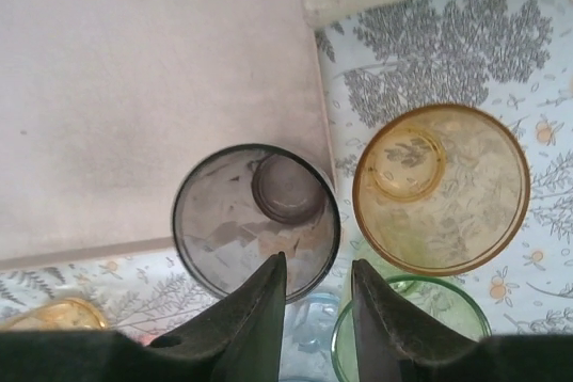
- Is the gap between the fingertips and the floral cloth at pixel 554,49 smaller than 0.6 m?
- yes
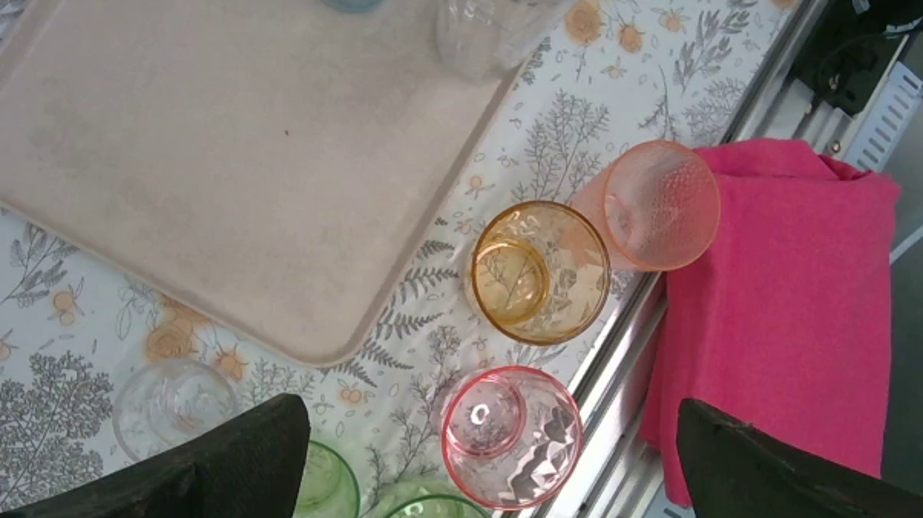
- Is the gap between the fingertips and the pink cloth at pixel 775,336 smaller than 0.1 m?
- no
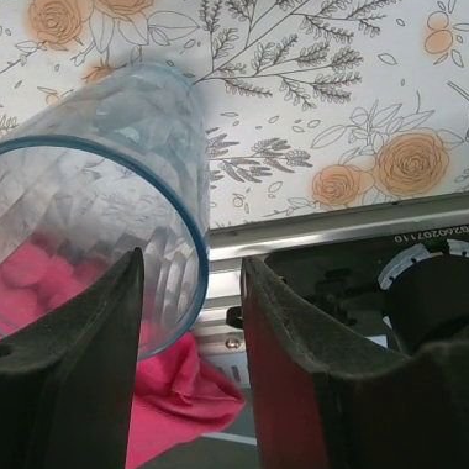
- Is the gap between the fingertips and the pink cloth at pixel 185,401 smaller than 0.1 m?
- no
